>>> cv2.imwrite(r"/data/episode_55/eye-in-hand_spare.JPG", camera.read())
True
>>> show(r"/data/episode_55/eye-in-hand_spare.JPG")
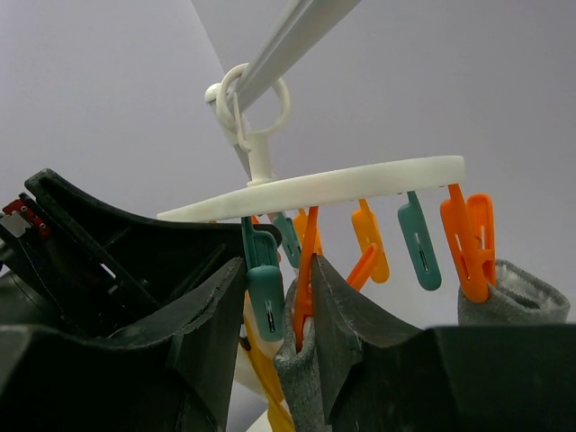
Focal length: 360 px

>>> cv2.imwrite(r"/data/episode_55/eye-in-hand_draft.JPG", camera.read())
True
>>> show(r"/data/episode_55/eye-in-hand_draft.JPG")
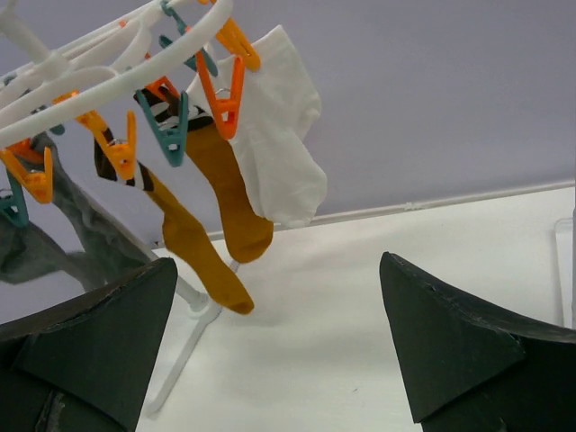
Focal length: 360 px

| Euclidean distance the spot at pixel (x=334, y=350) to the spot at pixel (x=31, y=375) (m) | 0.455 |
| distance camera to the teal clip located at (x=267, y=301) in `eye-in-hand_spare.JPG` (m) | 0.154 |
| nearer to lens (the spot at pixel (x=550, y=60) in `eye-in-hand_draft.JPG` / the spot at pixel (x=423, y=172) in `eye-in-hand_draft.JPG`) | spot at pixel (x=550, y=60) in `eye-in-hand_draft.JPG` |
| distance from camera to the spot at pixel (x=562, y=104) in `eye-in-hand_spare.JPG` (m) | 0.355 |
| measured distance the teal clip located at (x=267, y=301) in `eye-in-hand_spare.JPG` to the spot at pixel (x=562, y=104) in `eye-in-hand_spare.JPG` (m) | 0.380 |
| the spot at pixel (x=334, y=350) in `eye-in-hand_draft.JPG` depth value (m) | 0.482 |
